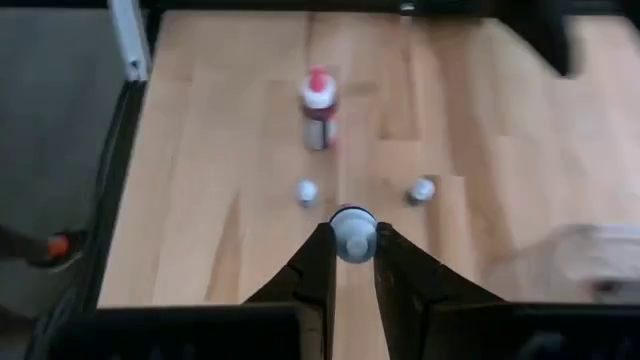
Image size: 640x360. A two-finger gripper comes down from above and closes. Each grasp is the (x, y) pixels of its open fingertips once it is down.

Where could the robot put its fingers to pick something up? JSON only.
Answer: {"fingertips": [[295, 90], [339, 109]]}

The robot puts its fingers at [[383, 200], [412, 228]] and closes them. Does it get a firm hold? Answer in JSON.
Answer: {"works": false, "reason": "misses"}

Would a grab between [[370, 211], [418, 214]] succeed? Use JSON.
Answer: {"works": false, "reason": "slips"}

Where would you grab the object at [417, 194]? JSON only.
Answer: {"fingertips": [[401, 183], [430, 210]]}

